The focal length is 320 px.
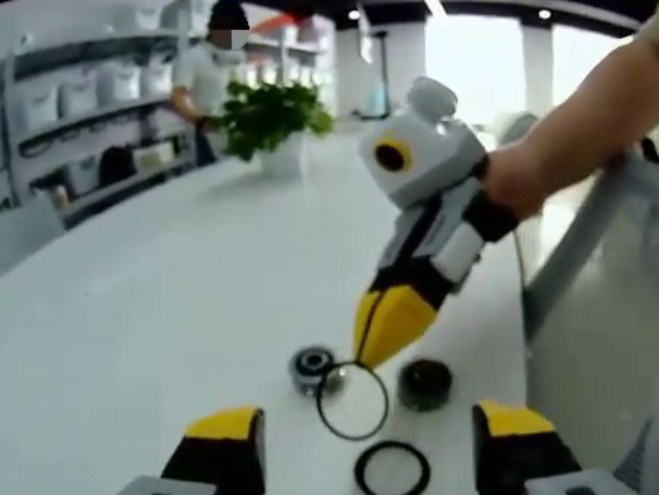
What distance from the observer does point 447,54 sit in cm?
411.7

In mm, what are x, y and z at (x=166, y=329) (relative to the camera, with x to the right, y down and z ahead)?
(-185, 89, 316)

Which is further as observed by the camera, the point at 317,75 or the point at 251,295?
the point at 317,75

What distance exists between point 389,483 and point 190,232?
55.7 cm

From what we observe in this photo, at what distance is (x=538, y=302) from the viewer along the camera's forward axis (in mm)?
290

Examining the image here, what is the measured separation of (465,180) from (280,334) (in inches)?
8.47

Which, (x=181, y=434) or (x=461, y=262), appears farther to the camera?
(x=181, y=434)

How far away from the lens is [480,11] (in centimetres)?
356.4

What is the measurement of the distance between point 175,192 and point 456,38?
4958 millimetres

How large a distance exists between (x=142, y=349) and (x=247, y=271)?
17.7cm

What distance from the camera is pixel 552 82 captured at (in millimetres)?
3580

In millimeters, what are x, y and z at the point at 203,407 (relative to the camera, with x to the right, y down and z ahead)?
(-105, 127, 220)

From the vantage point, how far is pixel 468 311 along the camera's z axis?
0.294 meters

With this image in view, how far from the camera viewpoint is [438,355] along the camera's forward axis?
24.8 cm

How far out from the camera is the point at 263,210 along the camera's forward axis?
650 mm

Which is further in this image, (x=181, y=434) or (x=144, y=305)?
(x=144, y=305)

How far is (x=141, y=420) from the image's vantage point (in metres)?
0.204

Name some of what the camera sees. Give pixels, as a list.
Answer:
- person [227,44]
- held ring [353,401]
